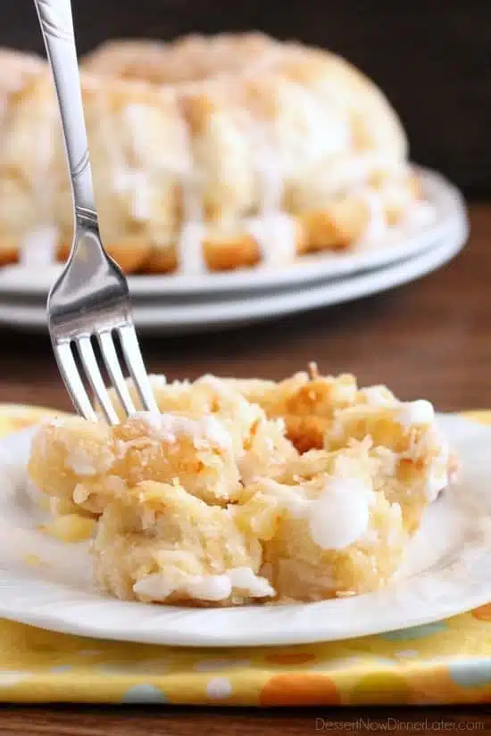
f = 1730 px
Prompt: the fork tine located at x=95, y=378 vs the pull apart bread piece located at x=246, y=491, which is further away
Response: The fork tine.

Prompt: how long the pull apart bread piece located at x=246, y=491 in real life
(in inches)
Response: About 4.0 inches.

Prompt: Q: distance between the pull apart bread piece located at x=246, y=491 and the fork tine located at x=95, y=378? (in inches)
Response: About 3.3 inches.

